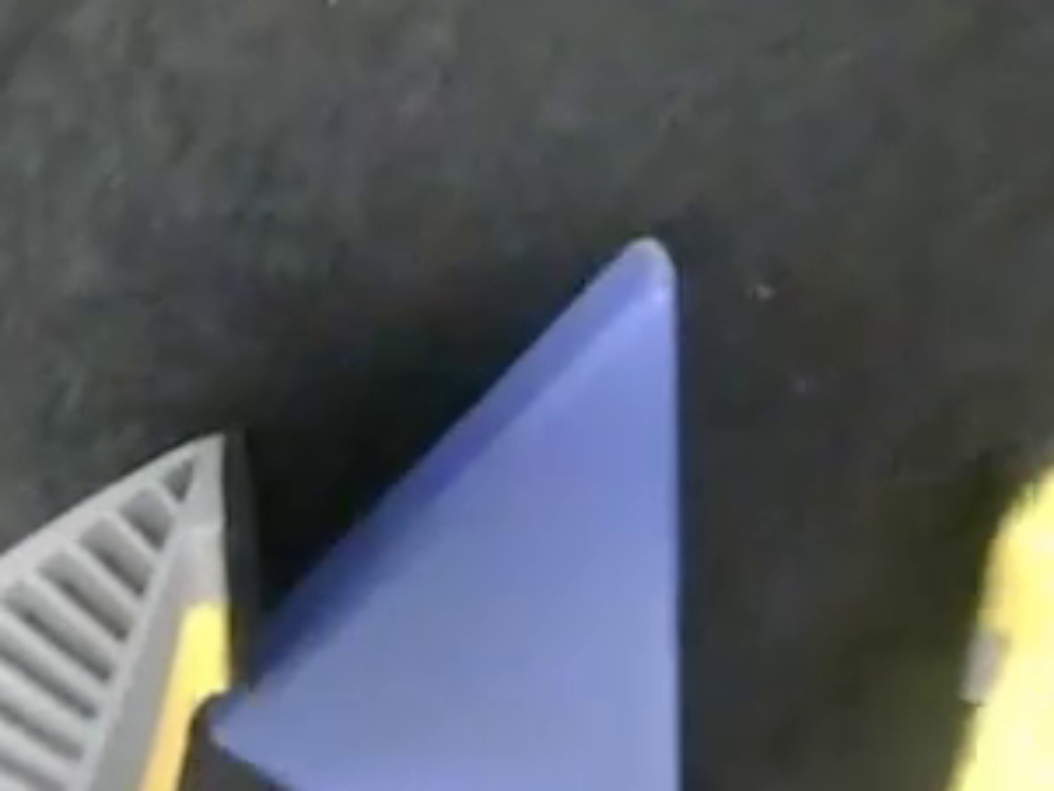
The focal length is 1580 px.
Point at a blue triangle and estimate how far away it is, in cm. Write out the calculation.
Pixel: (519, 645)
Edge pixels: (264, 633), (677, 633)
Apparent size = 677 - 264 = 413 px
Actual size ≈ 3.0 cm
Distance from the camera = focal length * actual size / apparent size = 1580 * 3.0 / 413 = 11.5 cm
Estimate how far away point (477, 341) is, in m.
0.114
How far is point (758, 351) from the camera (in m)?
0.115
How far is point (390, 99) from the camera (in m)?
0.107
